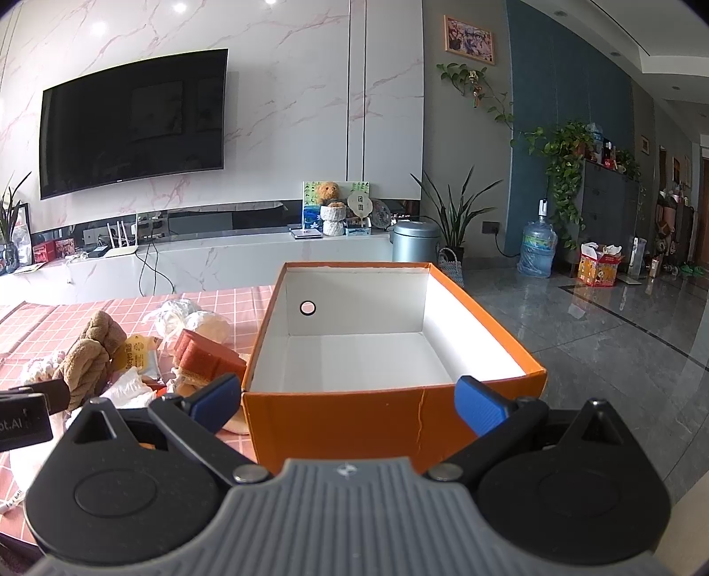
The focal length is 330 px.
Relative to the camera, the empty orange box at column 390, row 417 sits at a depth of 20.0 cm.
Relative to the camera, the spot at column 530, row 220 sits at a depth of 231.5 cm.
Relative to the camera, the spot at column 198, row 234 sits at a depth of 172.0 cm.
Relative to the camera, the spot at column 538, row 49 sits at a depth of 180.5 cm.
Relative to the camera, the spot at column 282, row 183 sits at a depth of 176.6 cm.
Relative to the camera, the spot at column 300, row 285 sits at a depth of 46.3 cm.
